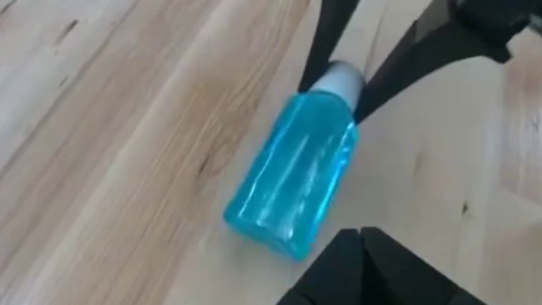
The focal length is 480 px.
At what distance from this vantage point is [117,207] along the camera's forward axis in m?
0.20

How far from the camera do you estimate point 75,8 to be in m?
0.24

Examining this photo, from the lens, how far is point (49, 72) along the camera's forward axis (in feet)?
0.72

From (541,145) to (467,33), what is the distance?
0.16 meters

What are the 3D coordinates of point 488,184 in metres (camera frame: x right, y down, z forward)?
(0.123, 0.018, 0.257)

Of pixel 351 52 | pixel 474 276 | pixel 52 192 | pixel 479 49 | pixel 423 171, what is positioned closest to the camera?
pixel 479 49

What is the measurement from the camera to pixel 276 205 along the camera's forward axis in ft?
0.60

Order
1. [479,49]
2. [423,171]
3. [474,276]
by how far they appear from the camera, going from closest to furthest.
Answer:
[479,49]
[474,276]
[423,171]

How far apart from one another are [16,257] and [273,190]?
95 millimetres

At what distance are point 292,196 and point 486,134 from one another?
0.504ft

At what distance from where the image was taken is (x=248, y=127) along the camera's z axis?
0.764 ft

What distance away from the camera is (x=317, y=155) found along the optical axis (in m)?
0.20

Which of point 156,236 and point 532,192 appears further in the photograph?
point 532,192

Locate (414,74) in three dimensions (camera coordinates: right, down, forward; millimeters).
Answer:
(61, -33, 198)

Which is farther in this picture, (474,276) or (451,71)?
(451,71)

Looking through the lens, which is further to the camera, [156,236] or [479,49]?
[156,236]

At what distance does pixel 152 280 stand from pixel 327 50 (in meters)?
0.12

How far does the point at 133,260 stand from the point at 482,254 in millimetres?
168

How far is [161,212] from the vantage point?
0.20 m

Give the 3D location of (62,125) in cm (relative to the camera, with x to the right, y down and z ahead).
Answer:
(-8.6, -1.1, 20.9)

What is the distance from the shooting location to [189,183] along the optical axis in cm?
21.1

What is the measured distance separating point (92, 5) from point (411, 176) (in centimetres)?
18.1

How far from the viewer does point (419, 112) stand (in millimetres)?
268
